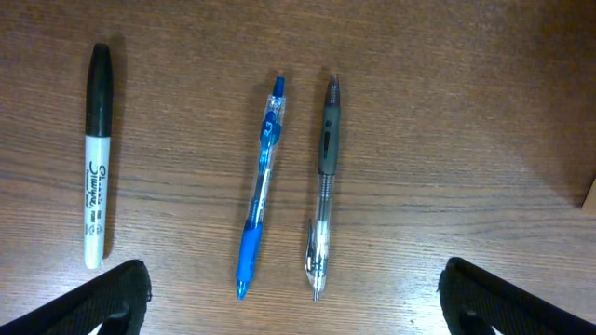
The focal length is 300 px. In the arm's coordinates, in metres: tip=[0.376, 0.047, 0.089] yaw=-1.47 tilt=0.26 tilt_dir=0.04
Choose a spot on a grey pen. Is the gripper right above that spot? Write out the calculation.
Grey pen: pixel (319, 232)
Spot straight below the gripper: (294, 191)
Gap right in the picture ≈ 0.016 m
Gap up in the picture ≈ -0.025 m
Picture right, in the arm's axes = (cos(yaw), sin(yaw)) = (cos(-1.47), sin(-1.47)) = (0.101, -0.995)
Picture up, in the arm's axes = (-sin(yaw), cos(yaw)) = (0.995, 0.101)
Move = gap right · picture right + gap up · picture up = 0.016 · (0.101, -0.995) + (-0.025) · (0.995, 0.101) = (-0.023, -0.018) m
Goal = tip + move = (0.376, 0.047) + (-0.023, -0.018) = (0.353, 0.029) m
Length of the move = √((-0.023)² + (-0.018)²) = 0.029 m
Lined up (within 0.02 m)? 0.029 ≥ 0.02, so no
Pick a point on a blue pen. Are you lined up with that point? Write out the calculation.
Blue pen: pixel (276, 100)
Spot straight below the gripper: (294, 191)
Gap right in the picture ≈ -0.011 m
Gap up in the picture ≈ 0.055 m
Picture right, in the arm's axes = (cos(yaw), sin(yaw)) = (cos(-1.47), sin(-1.47)) = (0.101, -0.995)
Picture up, in the arm's axes = (-sin(yaw), cos(yaw)) = (0.995, 0.101)
Move = gap right · picture right + gap up · picture up = -0.011 · (0.101, -0.995) + 0.055 · (0.995, 0.101) = (0.054, 0.017) m
Goal = tip + move = (0.376, 0.047) + (0.054, 0.017) = (0.430, 0.064) m
Length of the move = √(0.054² + 0.017²) = 0.057 m
Lined up (within 0.02 m)? 0.057 ≥ 0.02, so no
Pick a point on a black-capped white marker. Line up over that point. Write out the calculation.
Black-capped white marker: pixel (100, 80)
Spot straight below the gripper: (294, 191)
Gap right in the picture ≈ -0.107 m
Gap up in the picture ≈ 0.066 m
Picture right, in the arm's axes = (cos(yaw), sin(yaw)) = (cos(-1.47), sin(-1.47)) = (0.101, -0.995)
Picture up, in the arm's axes = (-sin(yaw), cos(yaw)) = (0.995, 0.101)
Move = gap right · picture right + gap up · picture up = -0.107 · (0.101, -0.995) + 0.066 · (0.995, 0.101) = (0.055, 0.113) m
Goal = tip + move = (0.376, 0.047) + (0.055, 0.113) = (0.431, 0.160) m
Length of the move = √(0.055² + 0.113²) = 0.126 m
Lined up to begin with (within 0.02 m)? 0.126 ≥ 0.02, so no
